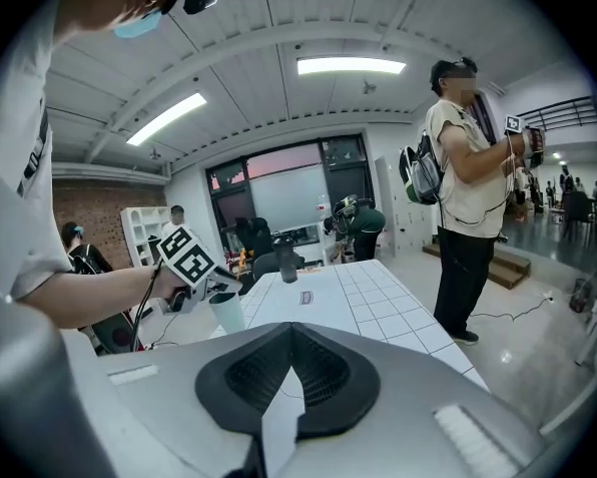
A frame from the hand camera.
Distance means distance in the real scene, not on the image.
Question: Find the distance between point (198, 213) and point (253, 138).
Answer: 187.5 centimeters.

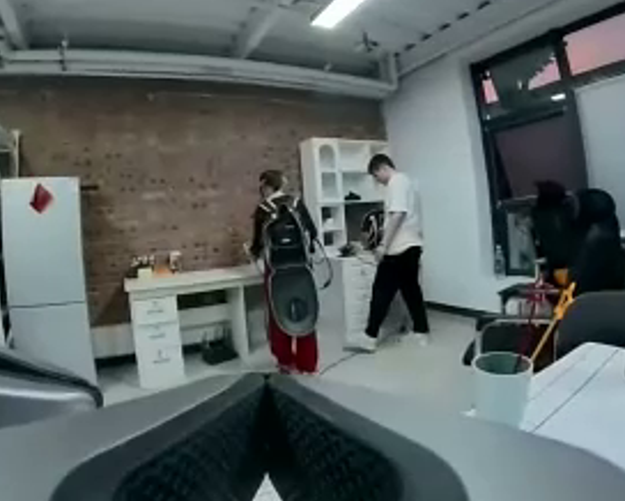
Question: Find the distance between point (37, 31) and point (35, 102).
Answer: 60.7 centimeters.

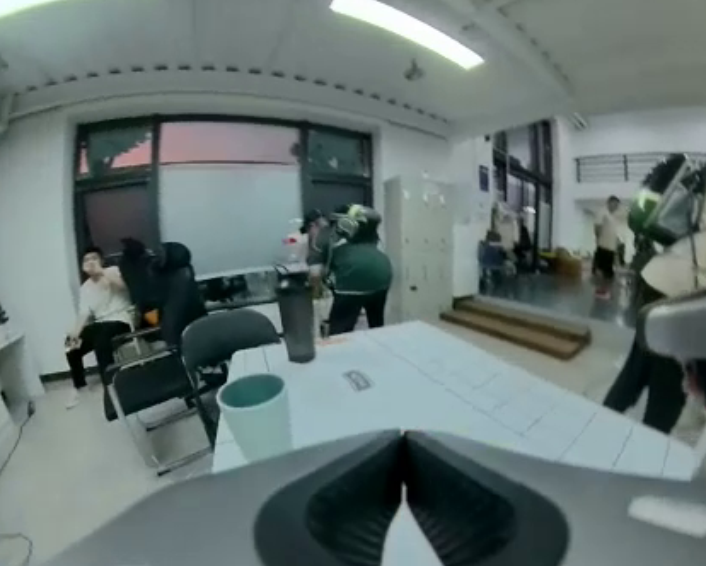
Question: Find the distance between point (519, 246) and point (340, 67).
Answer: 439.5 centimeters.

